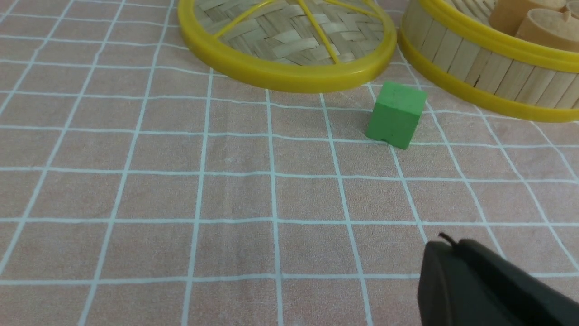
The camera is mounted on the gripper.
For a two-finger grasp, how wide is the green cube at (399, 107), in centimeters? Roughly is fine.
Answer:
3
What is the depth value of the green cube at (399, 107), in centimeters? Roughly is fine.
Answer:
31
